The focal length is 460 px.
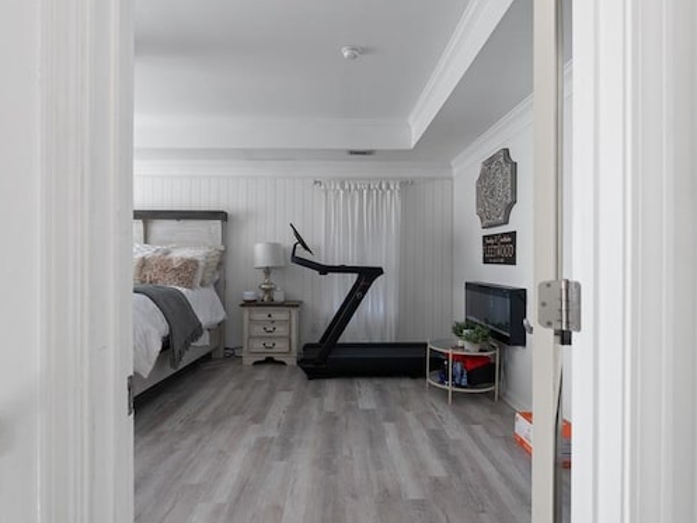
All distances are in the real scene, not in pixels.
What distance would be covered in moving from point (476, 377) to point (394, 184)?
8.20 ft

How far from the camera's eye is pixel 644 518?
681 mm

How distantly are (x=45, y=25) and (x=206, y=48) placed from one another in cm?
265

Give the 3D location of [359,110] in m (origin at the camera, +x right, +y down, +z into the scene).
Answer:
(0.10, -1.38, 4.24)

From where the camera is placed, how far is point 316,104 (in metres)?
4.10

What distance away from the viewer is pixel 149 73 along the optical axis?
11.4 ft

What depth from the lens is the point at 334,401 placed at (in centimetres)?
369

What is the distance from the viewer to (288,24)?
271cm

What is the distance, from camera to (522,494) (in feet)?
7.15

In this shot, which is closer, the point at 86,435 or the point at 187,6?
the point at 86,435

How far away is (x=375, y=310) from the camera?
5.31 meters

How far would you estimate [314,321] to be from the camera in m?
5.44

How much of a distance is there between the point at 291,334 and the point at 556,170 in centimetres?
429

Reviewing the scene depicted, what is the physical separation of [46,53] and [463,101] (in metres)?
3.03

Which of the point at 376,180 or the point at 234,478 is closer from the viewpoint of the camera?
the point at 234,478

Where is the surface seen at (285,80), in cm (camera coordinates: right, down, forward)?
(-48, -139, 356)

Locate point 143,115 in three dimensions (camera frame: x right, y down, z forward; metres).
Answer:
(-1.97, -1.40, 4.45)

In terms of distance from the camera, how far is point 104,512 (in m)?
0.72

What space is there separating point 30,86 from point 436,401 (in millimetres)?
3522

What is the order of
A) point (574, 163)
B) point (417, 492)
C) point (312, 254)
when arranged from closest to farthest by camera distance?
point (574, 163) → point (417, 492) → point (312, 254)

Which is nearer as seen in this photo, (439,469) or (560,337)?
(560,337)

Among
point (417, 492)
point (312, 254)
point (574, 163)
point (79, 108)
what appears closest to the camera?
point (79, 108)

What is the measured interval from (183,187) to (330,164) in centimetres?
174
